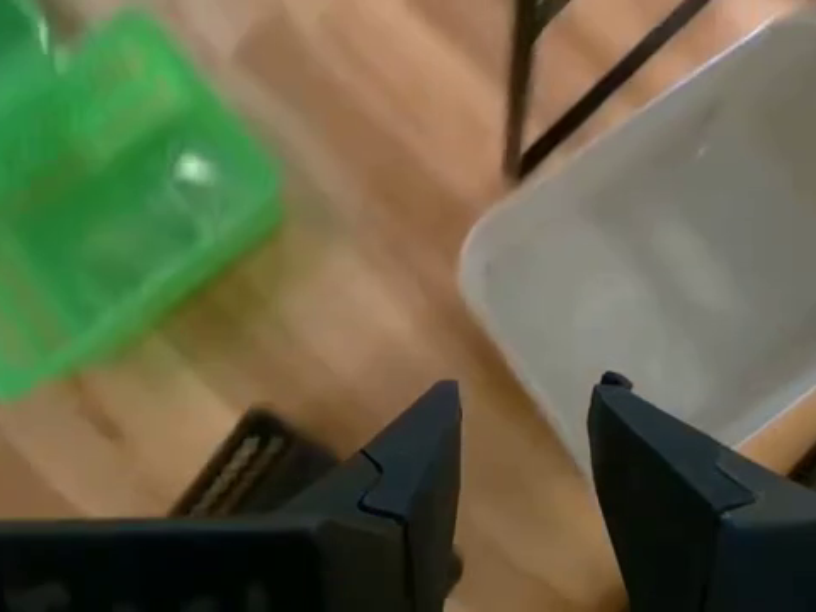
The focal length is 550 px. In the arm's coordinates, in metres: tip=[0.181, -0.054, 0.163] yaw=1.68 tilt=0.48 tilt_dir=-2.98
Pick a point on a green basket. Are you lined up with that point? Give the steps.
Green basket: pixel (116, 201)
Where the gripper would land: (503, 382)
Gap right in the image: about -0.210 m
Gap up in the image: about 0.095 m
Image right, in the arm's axes = (cos(yaw), sin(yaw)) = (cos(1.68), sin(1.68)) = (-0.109, 0.994)
Image up, in the arm's axes = (-sin(yaw), cos(yaw)) = (-0.994, -0.109)
Move = gap right * image right + gap up * image up = -0.210 * (-0.109, 0.994) + 0.095 * (-0.994, -0.109) = (-0.072, -0.219) m
Goal = tip + move = (0.181, -0.054) + (-0.072, -0.219) = (0.109, -0.273) m
Distance to move = sqrt((-0.072)^2 + (-0.219)^2) = 0.231 m
Lined up (within 0.02 m)? 0.231 >= 0.02, so no
